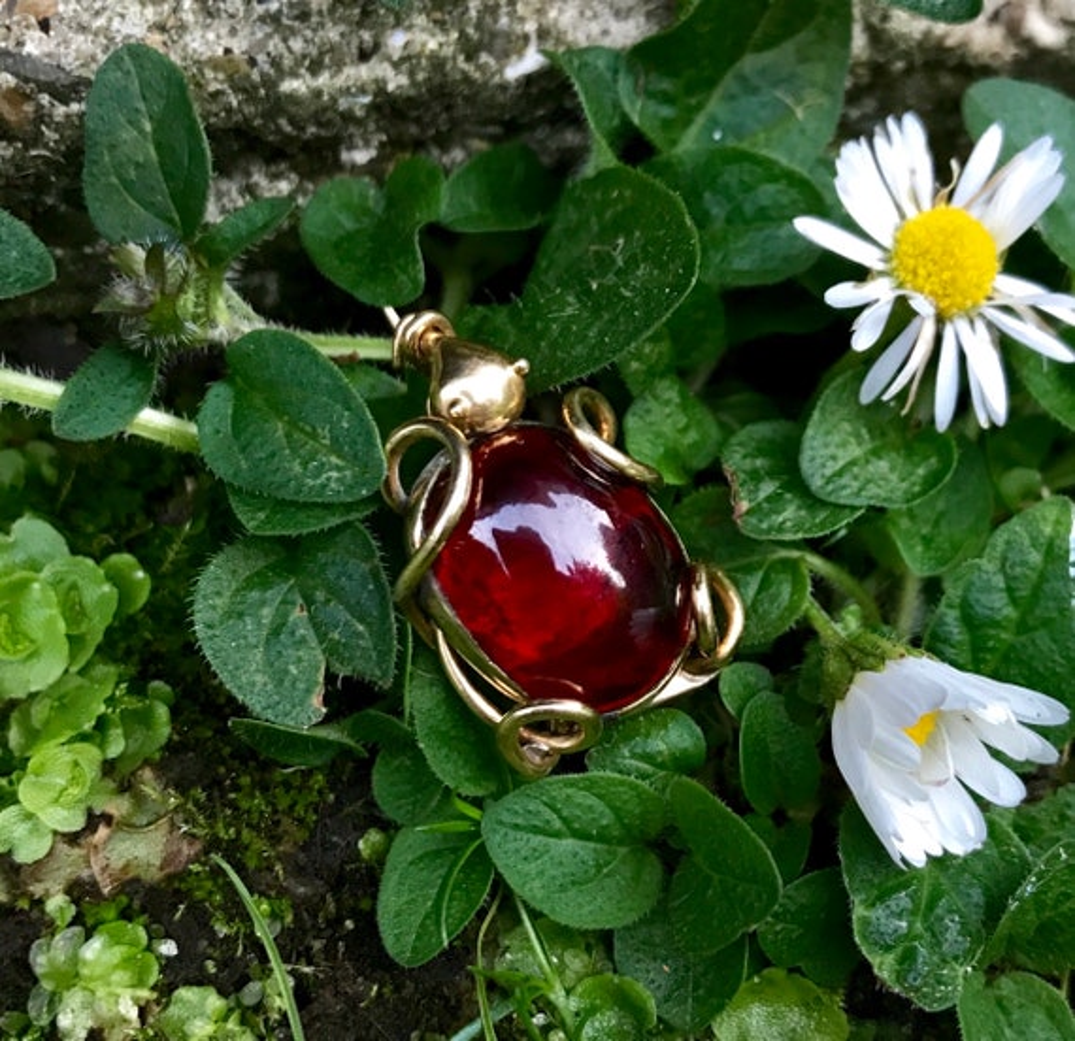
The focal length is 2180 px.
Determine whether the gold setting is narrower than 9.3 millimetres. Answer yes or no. no
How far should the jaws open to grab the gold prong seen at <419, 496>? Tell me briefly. Roughly 6 millimetres.
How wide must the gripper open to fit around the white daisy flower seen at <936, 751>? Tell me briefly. Just about 15 millimetres.
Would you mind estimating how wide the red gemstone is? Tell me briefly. My estimate is 15 millimetres.
